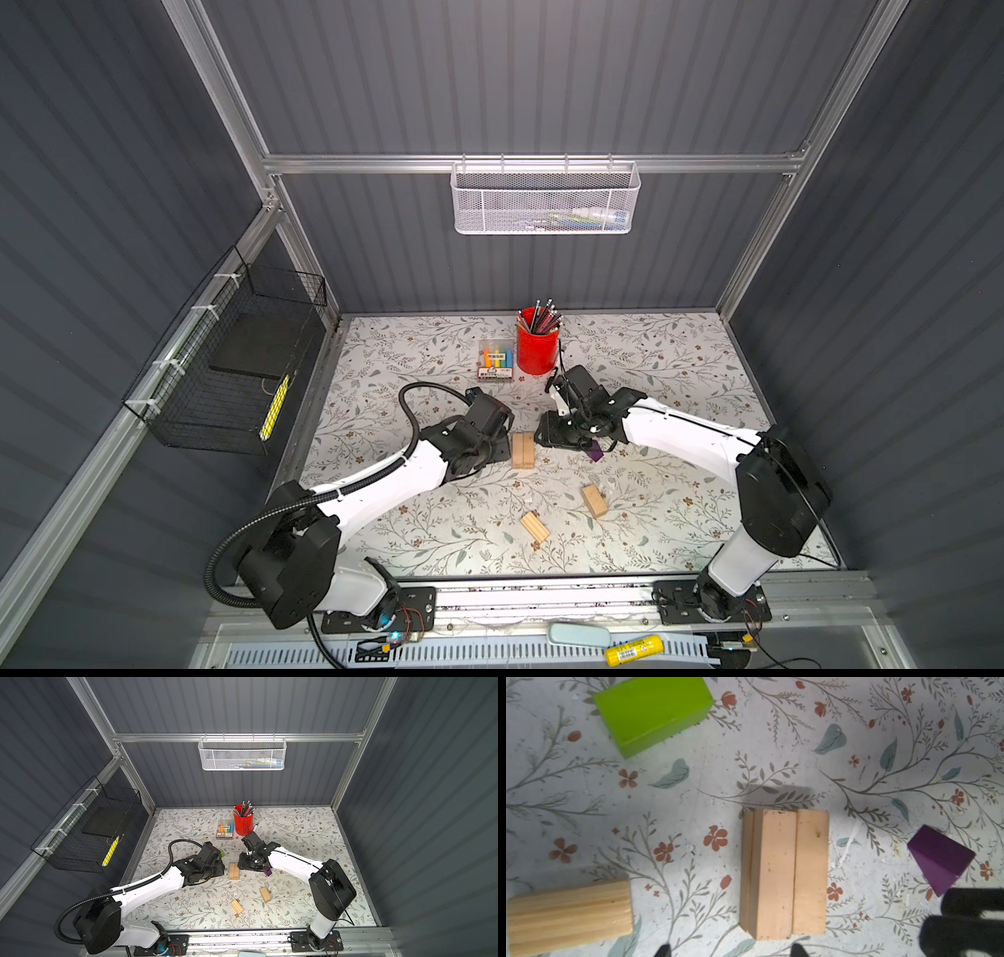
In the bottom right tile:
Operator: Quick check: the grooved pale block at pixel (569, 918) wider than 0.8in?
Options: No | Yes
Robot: Yes
